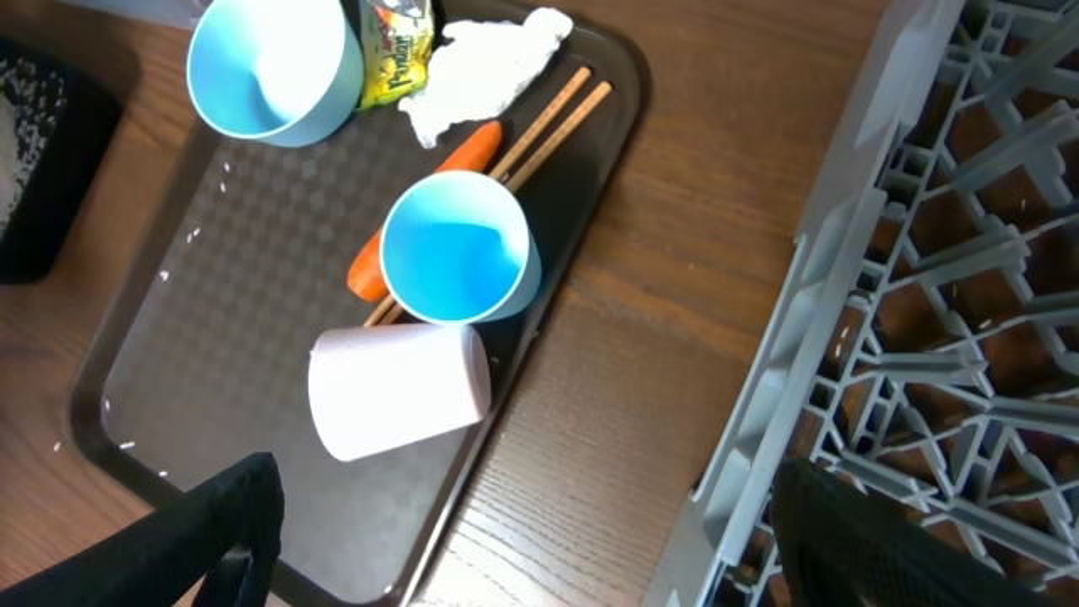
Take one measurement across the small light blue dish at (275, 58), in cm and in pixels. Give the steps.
Physical span: about 12.1 cm
Edges: (187, 73), (363, 73)
Apparent span = 363 - 187 = 176 px
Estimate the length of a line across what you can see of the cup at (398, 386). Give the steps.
Physical span: about 6.5 cm
Edges: (385, 325), (411, 442)
Apparent span = sqrt((411 - 385)^2 + (442 - 325)^2) = 120 px
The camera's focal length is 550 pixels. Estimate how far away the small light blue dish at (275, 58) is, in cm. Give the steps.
Depth = focal length * physical span / apparent span = 550 * 12.1 / 176 = 37.8 cm
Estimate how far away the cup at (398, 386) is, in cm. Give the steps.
Depth = focal length * physical span / apparent span = 550 * 6.5 / 120 = 29.8 cm
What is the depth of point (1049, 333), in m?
0.266
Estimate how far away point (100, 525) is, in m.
0.393
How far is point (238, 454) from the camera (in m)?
0.373
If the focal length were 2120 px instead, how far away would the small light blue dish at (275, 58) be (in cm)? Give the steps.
Depth = focal length * physical span / apparent span = 2120 * 12.1 / 176 = 145.8 cm
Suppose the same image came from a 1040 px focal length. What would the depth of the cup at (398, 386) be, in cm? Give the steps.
Depth = focal length * physical span / apparent span = 1040 * 6.5 / 120 = 56.3 cm
